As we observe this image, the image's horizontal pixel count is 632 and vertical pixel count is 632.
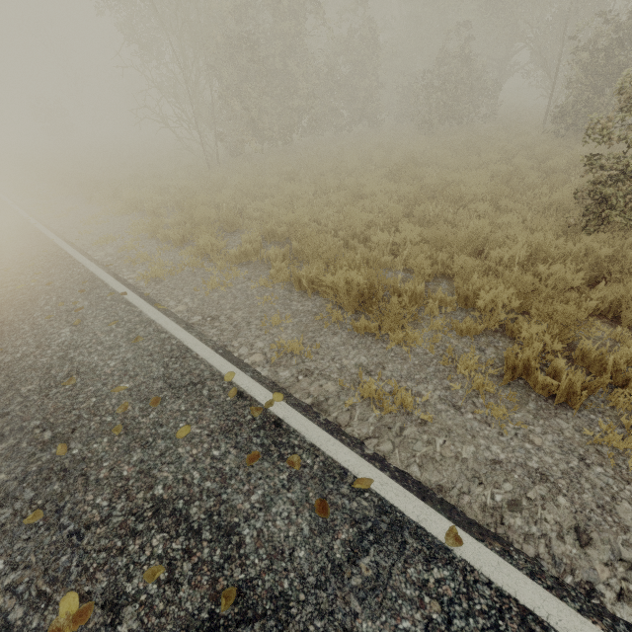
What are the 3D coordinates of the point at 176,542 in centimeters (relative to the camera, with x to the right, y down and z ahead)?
(-99, 160, 223)

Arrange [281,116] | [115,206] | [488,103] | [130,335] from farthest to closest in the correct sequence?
[488,103], [281,116], [115,206], [130,335]

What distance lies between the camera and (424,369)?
144 inches

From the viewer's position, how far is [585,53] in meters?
11.2

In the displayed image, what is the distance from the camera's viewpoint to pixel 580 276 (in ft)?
14.2

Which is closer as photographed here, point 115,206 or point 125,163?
point 115,206

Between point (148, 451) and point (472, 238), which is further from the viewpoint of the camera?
point (472, 238)

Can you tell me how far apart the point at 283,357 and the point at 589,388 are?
126 inches

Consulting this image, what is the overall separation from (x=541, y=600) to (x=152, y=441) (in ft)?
10.1

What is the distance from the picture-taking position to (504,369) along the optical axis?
3314 millimetres

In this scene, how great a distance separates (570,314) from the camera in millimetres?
3490

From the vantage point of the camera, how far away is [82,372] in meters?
3.81

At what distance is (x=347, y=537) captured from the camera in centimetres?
220

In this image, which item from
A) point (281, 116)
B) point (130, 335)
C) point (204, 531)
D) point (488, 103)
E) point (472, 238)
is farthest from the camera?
point (488, 103)

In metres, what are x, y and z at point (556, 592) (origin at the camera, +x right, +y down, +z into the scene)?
(1.46, 1.68, 1.92)

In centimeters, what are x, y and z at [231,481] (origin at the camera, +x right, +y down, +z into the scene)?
(-69, 135, 258)

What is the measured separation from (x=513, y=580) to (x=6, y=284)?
8572mm

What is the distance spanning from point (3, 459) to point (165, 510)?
176 centimetres

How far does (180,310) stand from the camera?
5133 millimetres

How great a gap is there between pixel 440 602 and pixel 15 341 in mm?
5777

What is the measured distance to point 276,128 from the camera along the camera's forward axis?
1518 cm

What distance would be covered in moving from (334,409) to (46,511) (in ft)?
8.19

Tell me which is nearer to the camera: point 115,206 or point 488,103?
point 115,206
